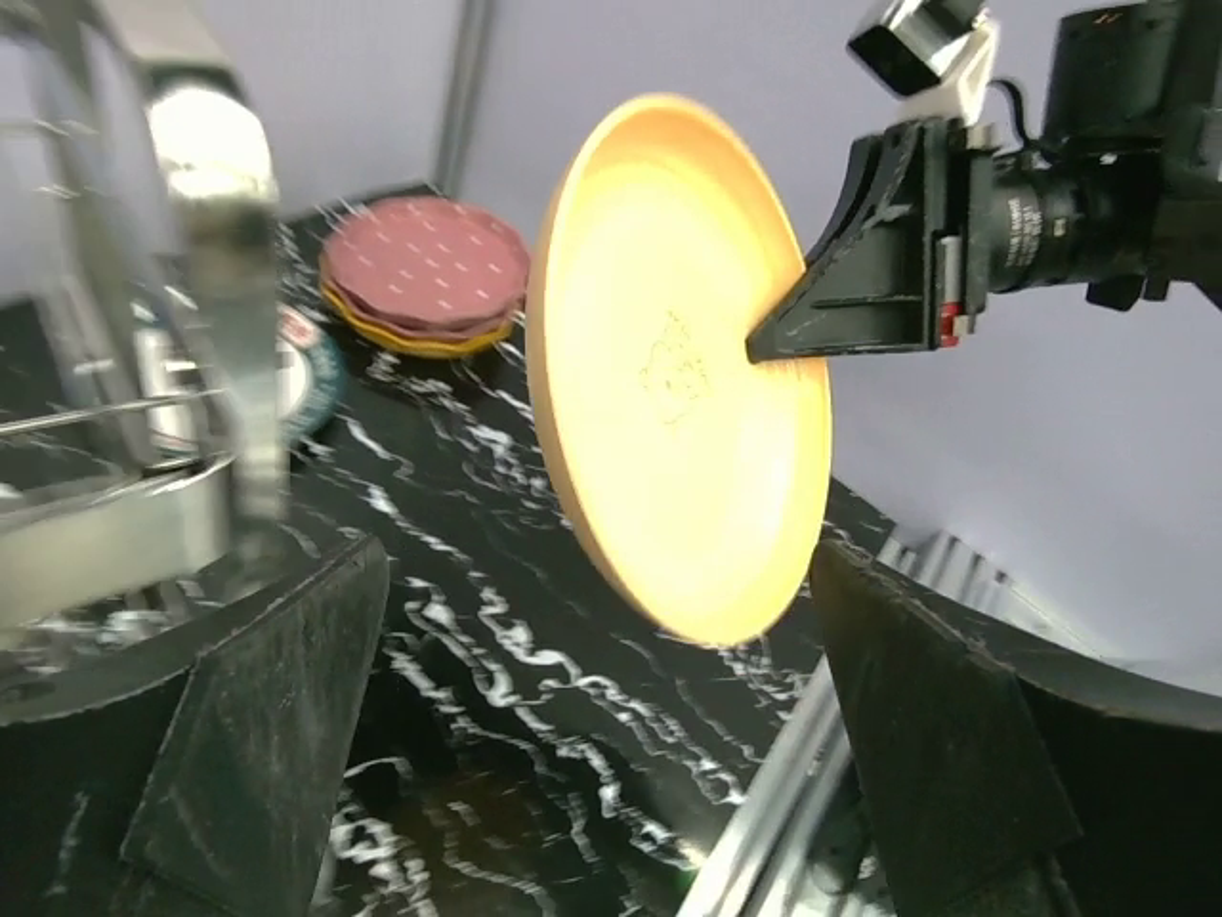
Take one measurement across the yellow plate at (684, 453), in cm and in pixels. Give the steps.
Real size ≈ 19.7 cm
Edges: (618, 110), (735, 642)
Size in the image = √((735 - 618)² + (642 - 110)²) = 545 px
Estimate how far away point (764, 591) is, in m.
0.32
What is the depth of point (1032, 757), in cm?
7.4
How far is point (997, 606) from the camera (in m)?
0.75
